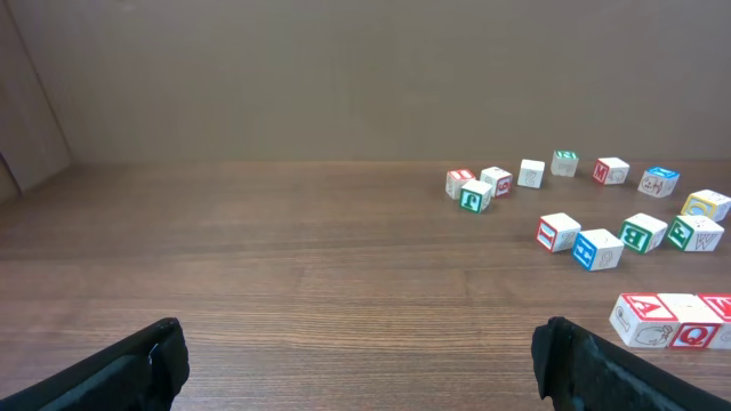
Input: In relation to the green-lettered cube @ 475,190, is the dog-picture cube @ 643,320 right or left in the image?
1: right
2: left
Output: 1
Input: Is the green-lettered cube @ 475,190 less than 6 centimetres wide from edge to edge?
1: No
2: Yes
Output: 2
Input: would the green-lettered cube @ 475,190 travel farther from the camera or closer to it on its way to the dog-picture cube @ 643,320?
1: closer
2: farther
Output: 1
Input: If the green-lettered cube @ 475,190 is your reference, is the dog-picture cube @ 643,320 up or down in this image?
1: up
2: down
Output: 2
